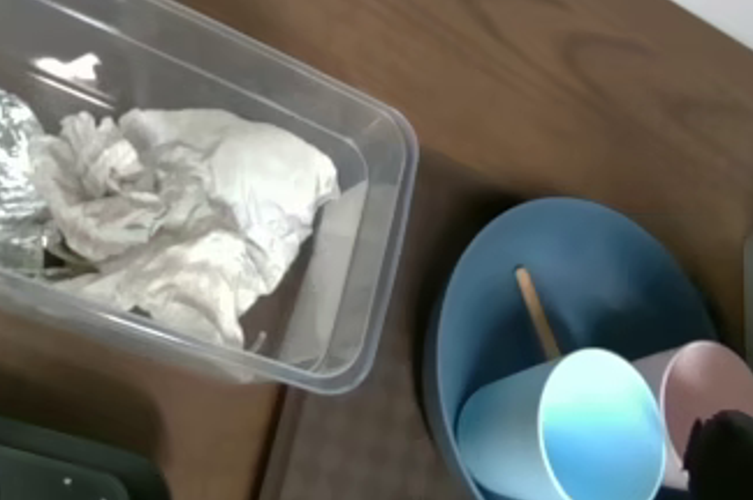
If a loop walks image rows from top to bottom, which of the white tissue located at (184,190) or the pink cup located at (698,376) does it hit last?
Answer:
The pink cup.
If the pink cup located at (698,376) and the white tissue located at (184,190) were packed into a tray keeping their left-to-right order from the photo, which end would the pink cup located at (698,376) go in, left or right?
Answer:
Right.
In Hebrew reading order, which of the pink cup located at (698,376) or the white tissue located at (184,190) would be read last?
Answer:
The white tissue.
